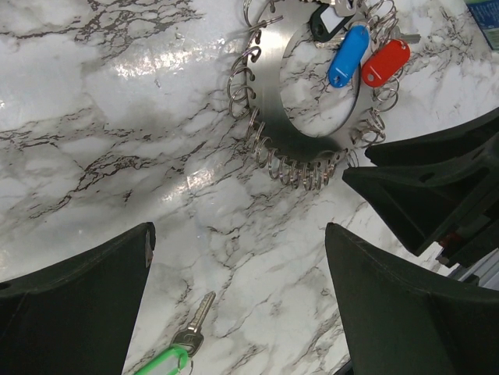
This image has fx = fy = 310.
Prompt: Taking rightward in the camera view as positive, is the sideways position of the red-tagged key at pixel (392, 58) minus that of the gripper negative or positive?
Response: Positive.

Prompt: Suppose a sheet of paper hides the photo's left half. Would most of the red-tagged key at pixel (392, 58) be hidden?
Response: No.

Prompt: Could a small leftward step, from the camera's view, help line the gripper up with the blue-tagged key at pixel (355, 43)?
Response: No.

